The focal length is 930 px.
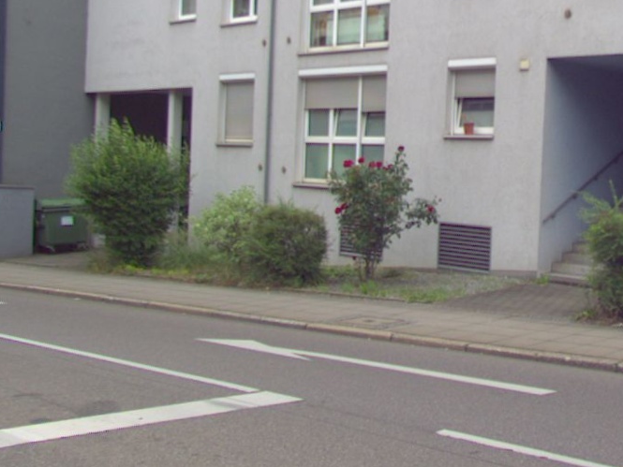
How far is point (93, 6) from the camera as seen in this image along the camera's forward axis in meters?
27.3

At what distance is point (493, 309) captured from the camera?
509 inches

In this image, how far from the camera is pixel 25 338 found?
11.6m

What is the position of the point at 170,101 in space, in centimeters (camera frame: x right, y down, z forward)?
(-347, -327, 2450)

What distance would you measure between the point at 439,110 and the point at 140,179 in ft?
23.4

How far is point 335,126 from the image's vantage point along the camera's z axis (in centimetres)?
1964

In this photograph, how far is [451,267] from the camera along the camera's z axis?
661 inches

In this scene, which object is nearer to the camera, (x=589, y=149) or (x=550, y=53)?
(x=550, y=53)

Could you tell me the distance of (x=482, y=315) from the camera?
1226 cm

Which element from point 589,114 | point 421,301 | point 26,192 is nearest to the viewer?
point 421,301

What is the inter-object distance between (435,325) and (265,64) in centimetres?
1071

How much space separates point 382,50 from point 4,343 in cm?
960

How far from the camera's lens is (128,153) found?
2112 centimetres

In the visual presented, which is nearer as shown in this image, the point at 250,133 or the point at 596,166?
the point at 596,166

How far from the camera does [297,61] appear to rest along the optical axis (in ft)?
66.1

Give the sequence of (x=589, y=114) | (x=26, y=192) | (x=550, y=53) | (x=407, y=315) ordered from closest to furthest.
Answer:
1. (x=407, y=315)
2. (x=550, y=53)
3. (x=589, y=114)
4. (x=26, y=192)

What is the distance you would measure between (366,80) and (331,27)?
1.83m

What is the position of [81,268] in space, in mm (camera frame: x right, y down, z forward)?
(-5176, 749, 22936)

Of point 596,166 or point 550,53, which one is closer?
point 550,53

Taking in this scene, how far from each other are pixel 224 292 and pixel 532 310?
5.90 m

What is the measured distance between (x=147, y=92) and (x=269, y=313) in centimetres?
1344

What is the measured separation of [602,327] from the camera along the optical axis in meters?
10.9

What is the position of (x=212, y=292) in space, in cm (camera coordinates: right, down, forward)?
(-162, 97, 1660)
